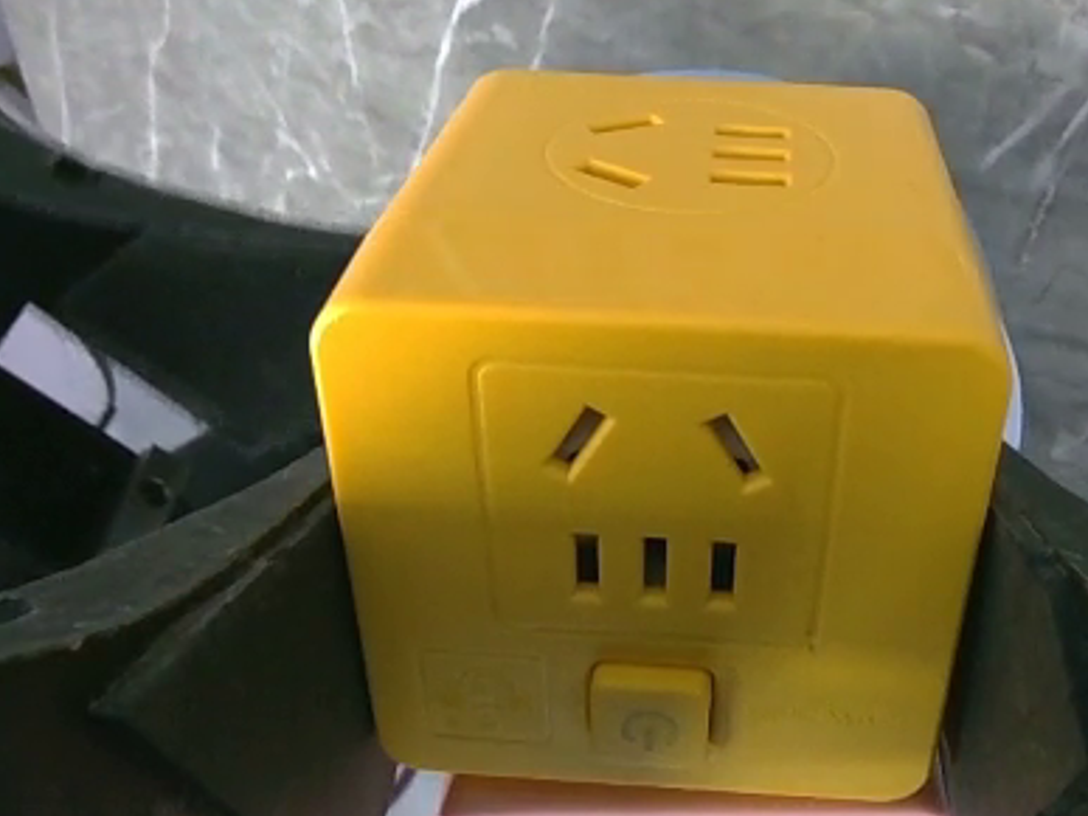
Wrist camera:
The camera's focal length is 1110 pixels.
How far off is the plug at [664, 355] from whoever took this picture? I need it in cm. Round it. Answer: Approx. 9 cm.
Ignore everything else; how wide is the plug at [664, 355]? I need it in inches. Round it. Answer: Approx. 2 in.
